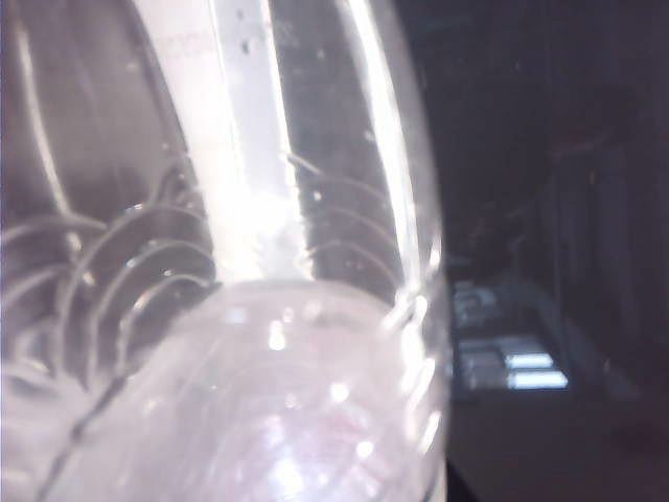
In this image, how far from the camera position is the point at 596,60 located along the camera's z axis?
0.436 metres

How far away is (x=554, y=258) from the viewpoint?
45.6cm

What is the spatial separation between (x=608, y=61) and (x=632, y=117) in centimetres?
5.6

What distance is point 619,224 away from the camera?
44.5 centimetres

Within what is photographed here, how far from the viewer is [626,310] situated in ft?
1.471

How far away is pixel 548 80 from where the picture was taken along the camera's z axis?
1.464ft

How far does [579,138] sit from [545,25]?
10.8 centimetres

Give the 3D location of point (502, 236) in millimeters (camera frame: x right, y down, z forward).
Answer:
(156, -12, 461)

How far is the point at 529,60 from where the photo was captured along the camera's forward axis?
44.5 cm

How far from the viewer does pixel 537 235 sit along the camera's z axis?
45.6 cm

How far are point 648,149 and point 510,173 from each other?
122mm

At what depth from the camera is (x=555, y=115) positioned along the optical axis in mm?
449

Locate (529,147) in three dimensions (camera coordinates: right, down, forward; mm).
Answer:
(180, -96, 454)

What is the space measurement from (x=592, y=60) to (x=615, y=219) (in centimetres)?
14.7
